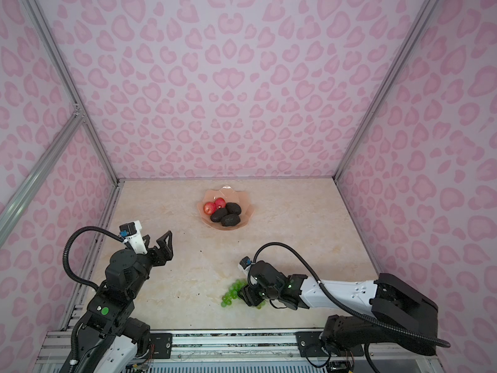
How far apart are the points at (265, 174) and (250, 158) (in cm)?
14.7
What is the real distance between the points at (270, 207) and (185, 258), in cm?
46.6
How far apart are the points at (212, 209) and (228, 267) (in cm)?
25.8
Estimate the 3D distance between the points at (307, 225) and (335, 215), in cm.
15.7
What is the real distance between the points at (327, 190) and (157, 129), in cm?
89.2
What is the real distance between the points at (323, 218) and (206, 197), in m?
0.55
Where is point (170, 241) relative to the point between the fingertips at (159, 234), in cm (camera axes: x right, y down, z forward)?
4.1, 1.4, -3.6
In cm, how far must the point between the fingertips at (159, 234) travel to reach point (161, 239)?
9.6
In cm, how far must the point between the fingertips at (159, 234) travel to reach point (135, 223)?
11.8
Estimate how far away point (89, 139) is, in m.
1.04
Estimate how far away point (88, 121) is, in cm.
98.3
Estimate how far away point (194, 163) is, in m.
1.20
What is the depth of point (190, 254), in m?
0.97
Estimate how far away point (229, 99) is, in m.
0.95
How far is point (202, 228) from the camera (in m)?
1.04
